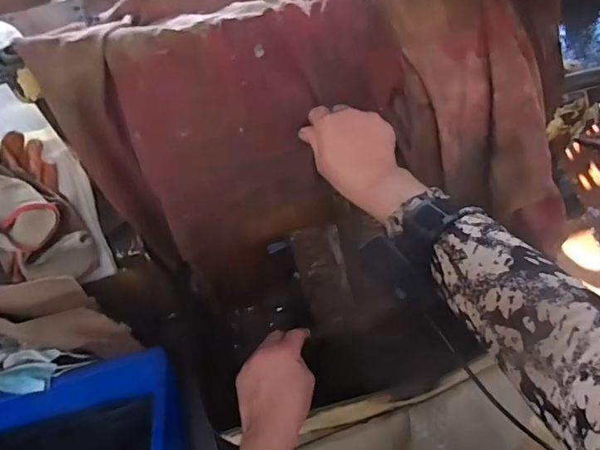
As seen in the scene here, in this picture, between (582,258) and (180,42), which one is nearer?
(180,42)

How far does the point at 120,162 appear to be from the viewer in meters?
0.576

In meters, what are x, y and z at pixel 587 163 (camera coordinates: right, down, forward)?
(1.151, -0.245, 1.752)

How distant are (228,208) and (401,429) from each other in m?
0.360

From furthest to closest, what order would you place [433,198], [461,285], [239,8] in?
[239,8] > [433,198] > [461,285]

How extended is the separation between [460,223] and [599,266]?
57.60 inches

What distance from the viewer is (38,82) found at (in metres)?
0.506

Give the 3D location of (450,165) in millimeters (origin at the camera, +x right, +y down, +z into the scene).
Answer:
(201, -77, 599)

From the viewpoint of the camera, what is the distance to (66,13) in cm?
100.7

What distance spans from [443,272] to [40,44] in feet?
1.425

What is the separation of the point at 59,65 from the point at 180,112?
117mm

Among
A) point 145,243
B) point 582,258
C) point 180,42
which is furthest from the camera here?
point 582,258

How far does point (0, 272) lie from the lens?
0.589 meters

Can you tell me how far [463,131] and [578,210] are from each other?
1.335ft

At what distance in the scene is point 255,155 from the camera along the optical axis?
0.559 metres

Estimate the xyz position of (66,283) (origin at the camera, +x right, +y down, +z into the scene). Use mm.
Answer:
(-242, 63, 542)

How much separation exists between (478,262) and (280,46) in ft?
1.071

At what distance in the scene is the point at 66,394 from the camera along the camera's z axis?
0.725 meters

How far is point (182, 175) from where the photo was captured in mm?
551

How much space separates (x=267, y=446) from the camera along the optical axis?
445 millimetres

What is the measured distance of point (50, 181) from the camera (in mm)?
634

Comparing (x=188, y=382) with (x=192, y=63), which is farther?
(x=188, y=382)

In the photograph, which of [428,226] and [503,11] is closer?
[428,226]
